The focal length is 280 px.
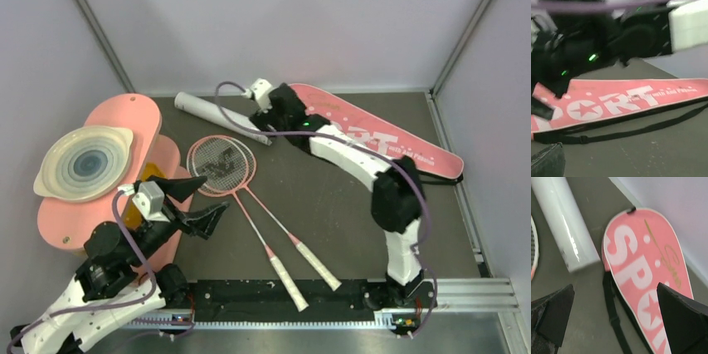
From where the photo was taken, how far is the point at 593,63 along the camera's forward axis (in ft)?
1.208

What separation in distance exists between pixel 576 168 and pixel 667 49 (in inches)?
14.32

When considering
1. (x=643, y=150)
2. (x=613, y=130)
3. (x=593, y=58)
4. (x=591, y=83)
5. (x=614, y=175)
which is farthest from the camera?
(x=591, y=83)

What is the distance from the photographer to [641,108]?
0.775 meters

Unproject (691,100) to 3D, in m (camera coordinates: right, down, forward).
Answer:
(0.222, 0.039, 0.843)

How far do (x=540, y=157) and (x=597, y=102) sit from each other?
0.664 m

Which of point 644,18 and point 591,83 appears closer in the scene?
point 644,18

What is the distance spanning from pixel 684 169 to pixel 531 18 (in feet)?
1.447

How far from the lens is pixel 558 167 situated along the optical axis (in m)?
0.137

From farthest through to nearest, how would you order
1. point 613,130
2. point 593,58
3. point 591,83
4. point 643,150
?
point 591,83
point 613,130
point 643,150
point 593,58

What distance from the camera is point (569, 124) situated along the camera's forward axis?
0.687 meters

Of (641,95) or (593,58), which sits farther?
(641,95)

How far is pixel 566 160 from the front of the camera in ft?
2.009

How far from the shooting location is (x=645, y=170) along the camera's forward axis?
1.979 feet

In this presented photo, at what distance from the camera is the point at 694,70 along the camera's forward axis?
0.992m

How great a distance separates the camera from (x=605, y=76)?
94.3 centimetres

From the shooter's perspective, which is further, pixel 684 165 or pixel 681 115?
pixel 681 115

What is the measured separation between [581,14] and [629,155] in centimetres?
39.2

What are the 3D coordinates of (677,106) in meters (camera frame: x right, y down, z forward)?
(0.171, 0.055, 0.818)

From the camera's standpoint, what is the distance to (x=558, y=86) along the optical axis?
0.424m

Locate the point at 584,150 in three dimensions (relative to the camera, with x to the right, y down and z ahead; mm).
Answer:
(-82, 144, 642)

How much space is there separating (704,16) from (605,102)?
1.625 feet

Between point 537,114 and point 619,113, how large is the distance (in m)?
0.344
